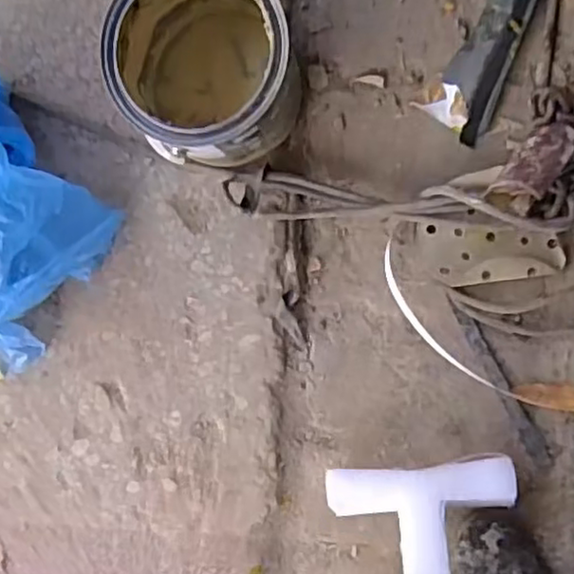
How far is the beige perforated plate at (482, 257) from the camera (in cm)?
65.2
